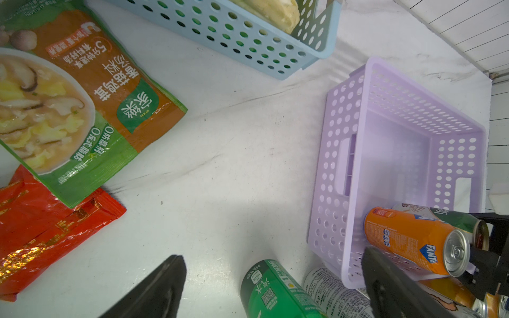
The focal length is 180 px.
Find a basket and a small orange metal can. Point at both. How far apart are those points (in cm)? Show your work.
Basket: at (402, 145), depth ≈ 36.2 cm
Small orange metal can: at (421, 239), depth ≈ 23.2 cm
Difference across the image ≈ 14.6 cm
Depth difference = 36.2 − 23.2 = 13.0 cm
Distance = √(difference across the image² + depth difference²) = √(14.6² + 13.0²) = 19.5 cm
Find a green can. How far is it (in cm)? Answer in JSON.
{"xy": [273, 296], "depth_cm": 18.0}
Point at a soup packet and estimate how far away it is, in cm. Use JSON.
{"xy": [85, 109], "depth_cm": 15.5}
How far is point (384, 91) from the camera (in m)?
0.262
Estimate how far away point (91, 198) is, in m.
0.163
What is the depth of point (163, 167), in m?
0.195
